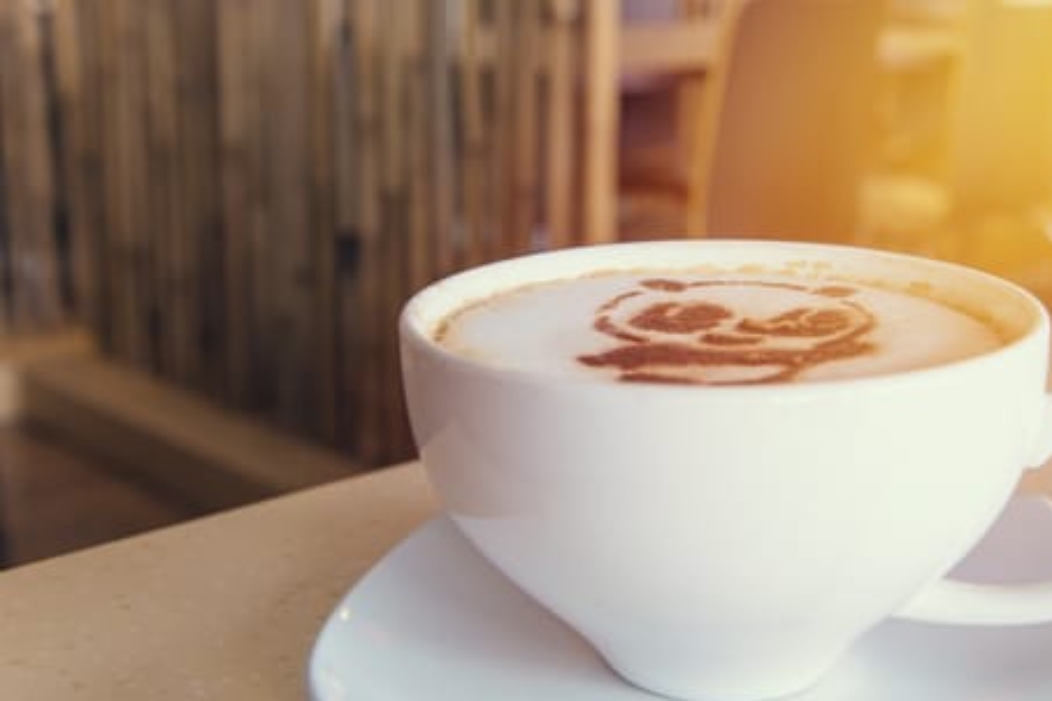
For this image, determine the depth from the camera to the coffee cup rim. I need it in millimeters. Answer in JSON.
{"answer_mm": 445}
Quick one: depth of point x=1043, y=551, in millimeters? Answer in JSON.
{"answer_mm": 440}
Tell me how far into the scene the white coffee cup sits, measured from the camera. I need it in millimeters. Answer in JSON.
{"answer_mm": 353}
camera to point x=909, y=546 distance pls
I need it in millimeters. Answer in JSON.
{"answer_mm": 368}
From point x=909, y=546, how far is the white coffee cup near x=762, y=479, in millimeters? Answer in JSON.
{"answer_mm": 30}
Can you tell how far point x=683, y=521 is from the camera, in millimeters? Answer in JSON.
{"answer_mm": 357}
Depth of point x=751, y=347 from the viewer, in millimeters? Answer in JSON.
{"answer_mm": 389}
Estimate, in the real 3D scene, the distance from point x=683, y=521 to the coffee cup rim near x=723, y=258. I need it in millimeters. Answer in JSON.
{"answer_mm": 99}
